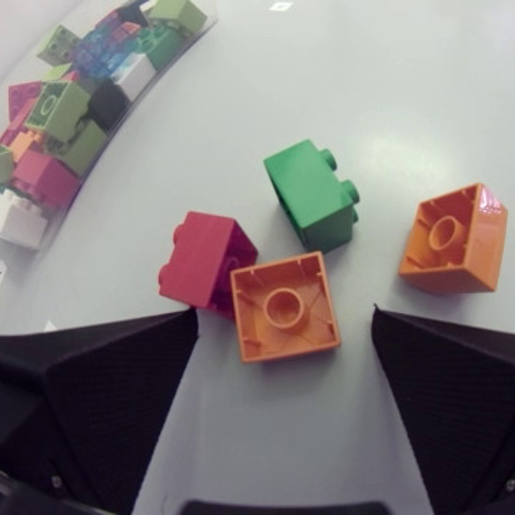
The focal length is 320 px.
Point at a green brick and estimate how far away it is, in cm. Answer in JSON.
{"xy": [318, 199], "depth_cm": 10.4}
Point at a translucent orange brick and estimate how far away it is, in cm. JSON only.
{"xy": [283, 301], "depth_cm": 10.5}
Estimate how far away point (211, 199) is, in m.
0.150
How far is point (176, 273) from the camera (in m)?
0.104
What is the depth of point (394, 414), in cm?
10.0
